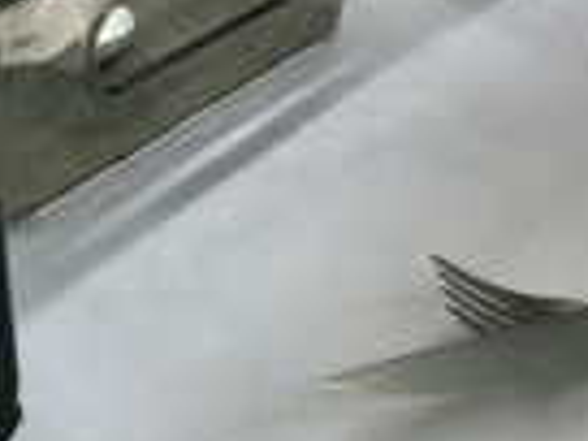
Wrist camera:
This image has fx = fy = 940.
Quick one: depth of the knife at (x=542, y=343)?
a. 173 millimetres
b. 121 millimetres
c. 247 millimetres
c.
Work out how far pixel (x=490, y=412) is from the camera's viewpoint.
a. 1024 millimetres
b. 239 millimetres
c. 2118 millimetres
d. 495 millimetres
b.
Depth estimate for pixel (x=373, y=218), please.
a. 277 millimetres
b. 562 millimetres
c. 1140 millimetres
a.
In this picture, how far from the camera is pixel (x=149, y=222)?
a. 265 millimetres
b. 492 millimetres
a.
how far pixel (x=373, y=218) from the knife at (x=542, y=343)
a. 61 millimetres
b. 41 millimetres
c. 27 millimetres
a.
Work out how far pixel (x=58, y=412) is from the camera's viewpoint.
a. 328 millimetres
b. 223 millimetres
b.
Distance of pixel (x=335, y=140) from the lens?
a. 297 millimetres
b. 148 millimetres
a.
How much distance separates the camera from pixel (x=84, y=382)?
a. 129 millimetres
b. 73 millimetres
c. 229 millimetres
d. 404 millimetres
c.
